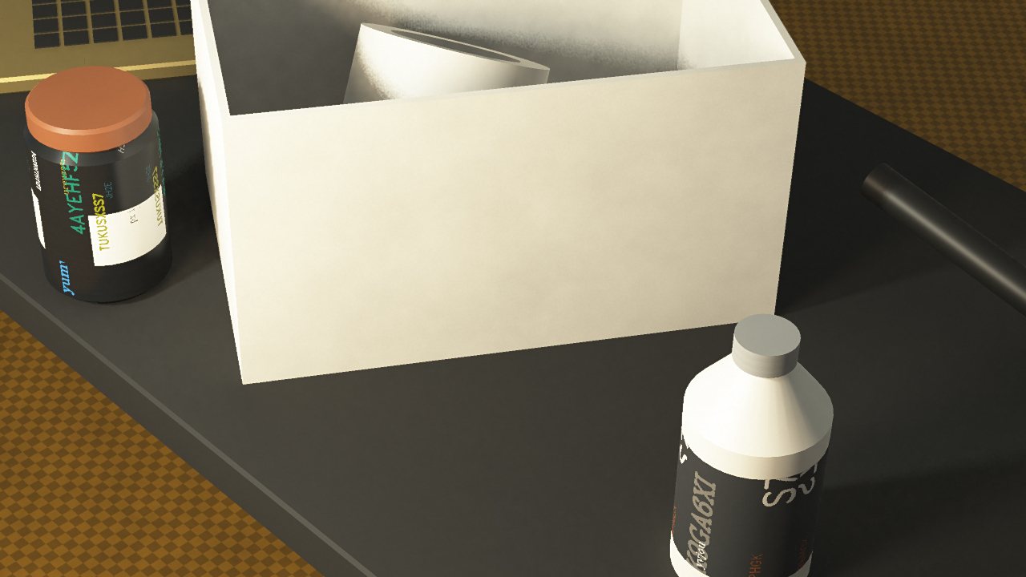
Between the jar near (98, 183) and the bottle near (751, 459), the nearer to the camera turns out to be the bottle.
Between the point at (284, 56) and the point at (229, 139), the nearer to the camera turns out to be the point at (229, 139).
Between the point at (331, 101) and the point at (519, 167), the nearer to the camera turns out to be the point at (519, 167).
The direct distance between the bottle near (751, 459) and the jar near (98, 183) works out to 15.6 in.
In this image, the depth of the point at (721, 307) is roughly 45.8 in.
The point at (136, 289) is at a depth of 46.0 in.
